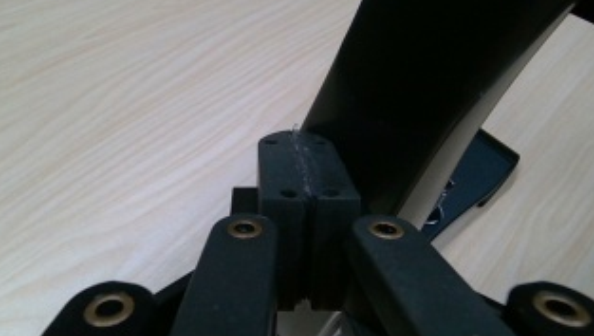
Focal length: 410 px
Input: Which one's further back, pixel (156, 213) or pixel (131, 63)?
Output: pixel (131, 63)
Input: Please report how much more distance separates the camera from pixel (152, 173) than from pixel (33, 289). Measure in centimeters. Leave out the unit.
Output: 5.6
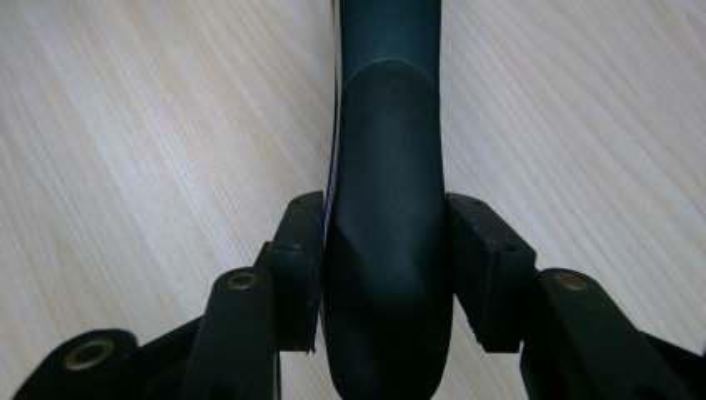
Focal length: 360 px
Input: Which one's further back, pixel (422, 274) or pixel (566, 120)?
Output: pixel (566, 120)
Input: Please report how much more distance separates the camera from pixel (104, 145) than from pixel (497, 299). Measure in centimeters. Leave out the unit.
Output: 11.8
